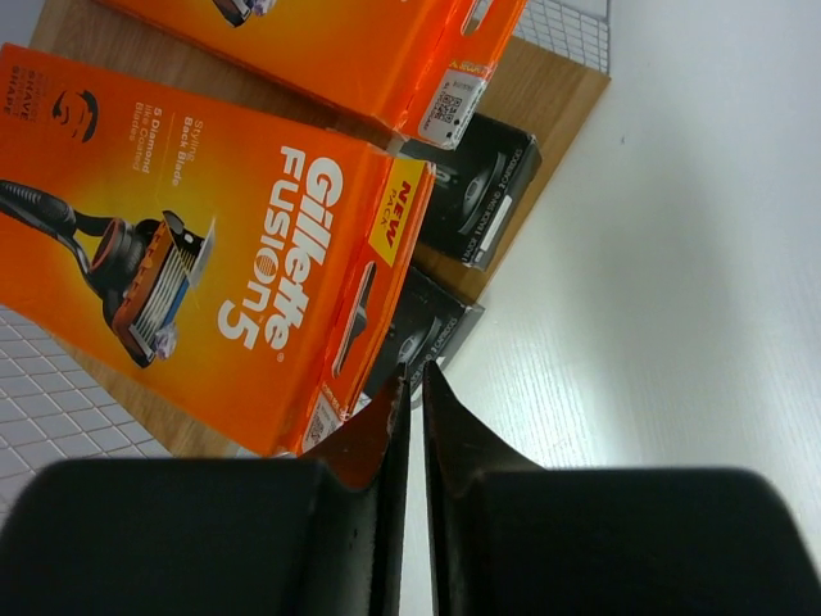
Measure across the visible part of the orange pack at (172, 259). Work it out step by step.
True size ≈ 9.9 cm
Endpoints: (135, 379), (221, 102)
Apparent size = √((221 − 135)² + (379 − 102)²) = 290 px
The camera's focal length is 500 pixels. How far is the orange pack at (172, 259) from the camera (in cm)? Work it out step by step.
Distance = focal length × true size ÷ apparent size = 500 × 9.9 ÷ 290 = 17.1 cm
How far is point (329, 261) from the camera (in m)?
0.15
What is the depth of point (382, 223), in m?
0.14
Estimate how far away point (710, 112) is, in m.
0.36
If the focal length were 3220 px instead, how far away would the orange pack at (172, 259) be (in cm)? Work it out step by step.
Distance = focal length × true size ÷ apparent size = 3220 × 9.9 ÷ 290 = 109.9 cm
